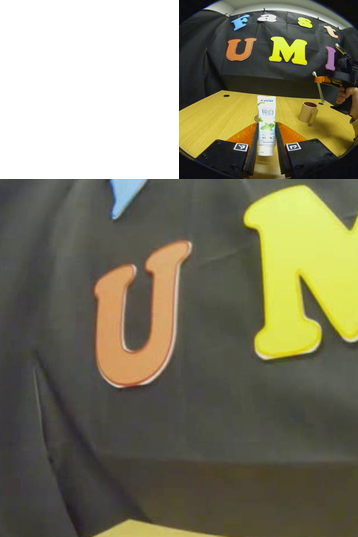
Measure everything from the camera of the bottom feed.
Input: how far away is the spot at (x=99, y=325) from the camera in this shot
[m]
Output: approximately 0.872 meters
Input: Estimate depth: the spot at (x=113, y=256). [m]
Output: approximately 0.877 meters
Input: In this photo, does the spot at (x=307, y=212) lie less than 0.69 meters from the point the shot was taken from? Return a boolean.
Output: true
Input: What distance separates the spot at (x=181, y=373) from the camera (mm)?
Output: approximately 663 millimeters
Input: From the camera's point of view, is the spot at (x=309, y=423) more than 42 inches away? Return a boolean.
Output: false
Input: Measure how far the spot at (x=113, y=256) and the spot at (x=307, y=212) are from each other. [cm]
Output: approximately 50.8 centimeters
